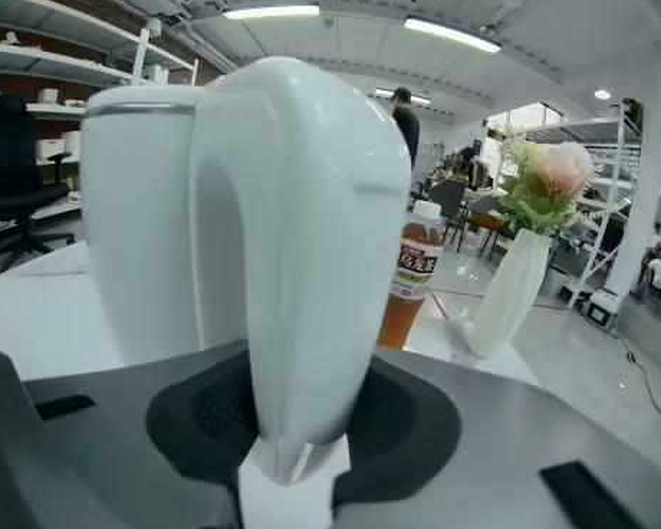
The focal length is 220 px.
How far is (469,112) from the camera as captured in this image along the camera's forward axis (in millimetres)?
3970

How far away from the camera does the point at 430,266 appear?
0.245m

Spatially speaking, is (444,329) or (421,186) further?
(421,186)

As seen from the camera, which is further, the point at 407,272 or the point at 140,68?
the point at 140,68

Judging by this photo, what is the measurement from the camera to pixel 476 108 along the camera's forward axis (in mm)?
3636

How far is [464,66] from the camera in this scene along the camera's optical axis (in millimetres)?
2519

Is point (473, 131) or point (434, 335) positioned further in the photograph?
point (473, 131)

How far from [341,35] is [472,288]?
154.82 inches

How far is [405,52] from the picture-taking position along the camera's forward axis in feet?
8.434

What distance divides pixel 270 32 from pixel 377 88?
2.610m

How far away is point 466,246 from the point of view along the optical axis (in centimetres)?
291.9

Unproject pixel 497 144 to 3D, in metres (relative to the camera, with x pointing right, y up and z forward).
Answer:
(4.353, 2.840, 4.397)

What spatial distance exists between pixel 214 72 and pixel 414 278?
5.350 m

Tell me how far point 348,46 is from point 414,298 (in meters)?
4.433

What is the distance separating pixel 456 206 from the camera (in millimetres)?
2347

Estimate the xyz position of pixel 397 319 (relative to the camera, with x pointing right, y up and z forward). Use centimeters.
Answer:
(8.4, -7.0, 27.4)

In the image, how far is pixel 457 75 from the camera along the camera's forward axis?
9.426 ft
